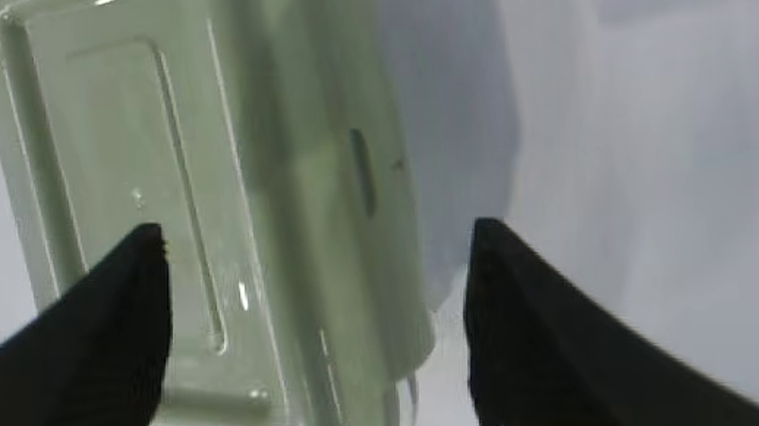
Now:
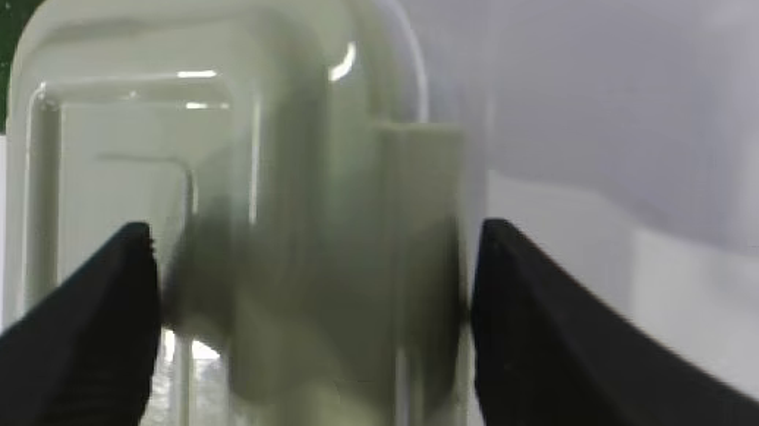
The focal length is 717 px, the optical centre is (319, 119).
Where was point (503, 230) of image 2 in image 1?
on the gripper
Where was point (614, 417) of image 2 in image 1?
on the gripper
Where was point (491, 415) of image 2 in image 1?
on the gripper
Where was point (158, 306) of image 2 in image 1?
on the gripper
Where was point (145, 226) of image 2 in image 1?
on the gripper
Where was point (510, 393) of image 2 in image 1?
on the gripper
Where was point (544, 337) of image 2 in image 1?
on the gripper
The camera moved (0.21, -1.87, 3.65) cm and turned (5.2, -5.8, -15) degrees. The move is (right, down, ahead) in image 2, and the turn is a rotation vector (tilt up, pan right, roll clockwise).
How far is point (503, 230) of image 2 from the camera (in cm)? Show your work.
Match in image 1: it moves with the camera, so can't triangulate
Estimated depth ≈ 11.1 cm
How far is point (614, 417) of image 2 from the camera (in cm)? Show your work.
Match in image 1: it moves with the camera, so can't triangulate
Estimated depth ≈ 6.7 cm
